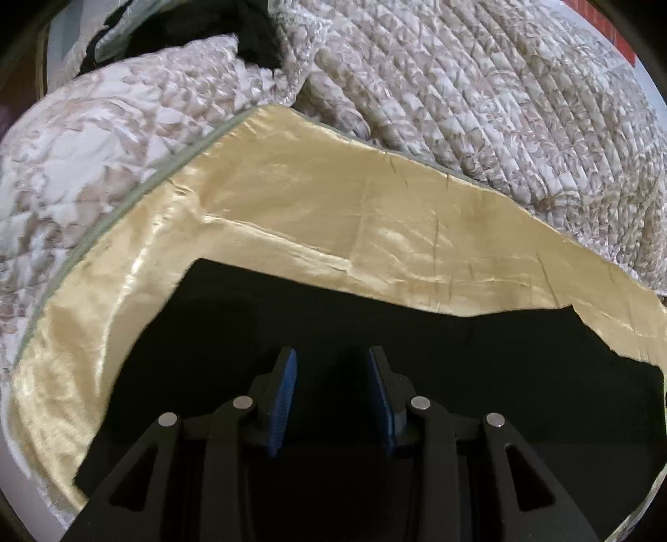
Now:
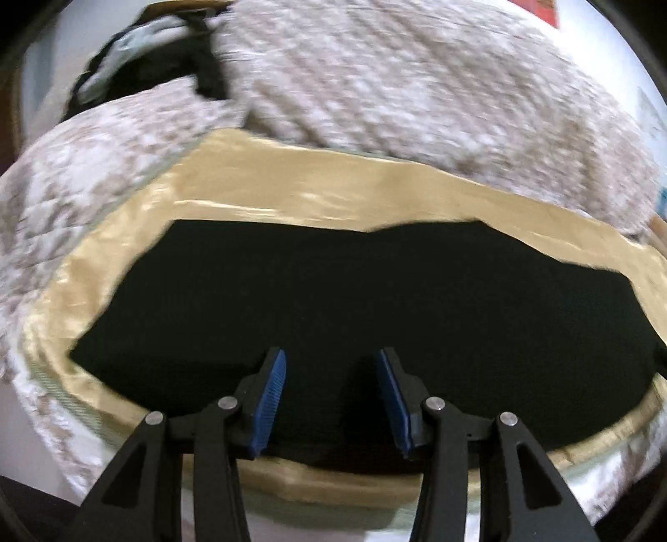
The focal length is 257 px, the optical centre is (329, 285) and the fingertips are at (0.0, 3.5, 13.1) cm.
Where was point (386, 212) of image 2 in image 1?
[478, 275]
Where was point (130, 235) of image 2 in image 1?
[134, 273]
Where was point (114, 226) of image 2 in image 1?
[110, 253]
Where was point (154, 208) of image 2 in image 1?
[169, 228]
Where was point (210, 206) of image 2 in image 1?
[251, 236]
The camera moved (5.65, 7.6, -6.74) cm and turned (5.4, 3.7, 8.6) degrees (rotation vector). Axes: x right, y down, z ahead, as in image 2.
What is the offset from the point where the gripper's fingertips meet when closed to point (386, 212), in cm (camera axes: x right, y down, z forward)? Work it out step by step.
Same point in image 1: (478, 275)
Lens distortion: too large to triangulate
Depth by eye ≈ 28.8 cm
Right of the camera ≈ 6.6 cm
Down from the camera ≈ -8.6 cm
From the fingertips = (right, down, depth) - fingertips = (6.6, -8.6, 28.8) - (0.0, 3.5, 13.1) = (6.6, -12.1, 15.7) cm
Between the fingers? no
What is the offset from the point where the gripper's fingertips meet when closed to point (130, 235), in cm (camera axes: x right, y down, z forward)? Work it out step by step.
Same point in image 1: (134, 273)
Lens distortion: too large to triangulate
Depth by eye ≈ 19.7 cm
Right of the camera ≈ -20.1 cm
Down from the camera ≈ -5.1 cm
From the fingertips = (right, down, depth) - fingertips = (-20.1, -5.1, 19.7) - (0.0, 3.5, 13.1) = (-20.1, -8.6, 6.6) cm
Between the fingers? no
